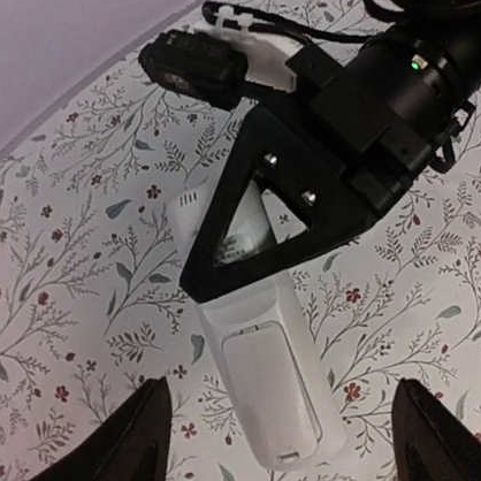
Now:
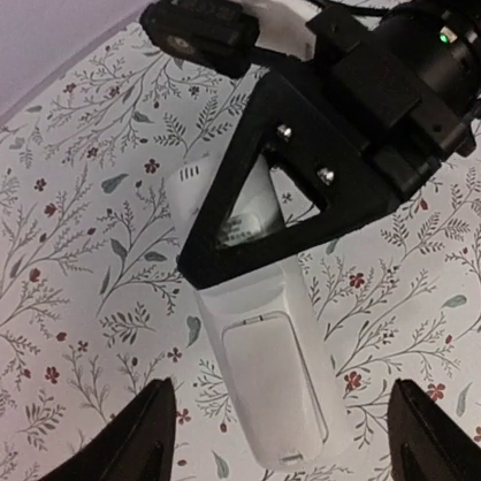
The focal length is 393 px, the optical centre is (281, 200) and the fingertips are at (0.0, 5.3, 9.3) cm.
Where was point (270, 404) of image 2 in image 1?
[267, 406]
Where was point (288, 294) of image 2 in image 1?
[280, 305]
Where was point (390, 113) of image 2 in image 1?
[362, 140]
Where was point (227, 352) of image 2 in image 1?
[226, 360]
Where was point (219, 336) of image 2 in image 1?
[219, 345]
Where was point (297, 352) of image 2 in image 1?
[290, 358]
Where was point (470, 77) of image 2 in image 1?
[441, 100]
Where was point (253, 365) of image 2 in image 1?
[250, 371]
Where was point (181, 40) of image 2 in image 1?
[176, 77]
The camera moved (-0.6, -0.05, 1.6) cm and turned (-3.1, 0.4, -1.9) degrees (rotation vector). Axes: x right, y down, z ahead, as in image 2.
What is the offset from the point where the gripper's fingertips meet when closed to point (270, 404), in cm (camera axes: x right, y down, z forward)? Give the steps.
Match in image 1: (267, 406)
Lens distortion: too large to triangulate
Estimated depth ~ 14.0 cm
Right of the camera ~ -0.4 cm
Down from the camera ~ 8.0 cm
From the fingertips = (right, down, depth) - fingertips = (-0.4, 8.0, 14.0) - (0.0, 5.3, 9.3) = (-0.4, 2.7, 4.7) cm
Between the fingers? no
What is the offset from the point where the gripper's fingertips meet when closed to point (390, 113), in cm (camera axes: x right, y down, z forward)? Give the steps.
Match in image 1: (362, 140)
Lens distortion: too large to triangulate
Estimated depth ~ 11.4 cm
Right of the camera ~ 3.3 cm
Down from the camera ~ -2.6 cm
From the fingertips = (right, down, depth) - fingertips = (3.3, -2.6, 11.4) - (0.0, 5.3, 9.3) = (3.3, -7.9, 2.1) cm
Between the fingers? no
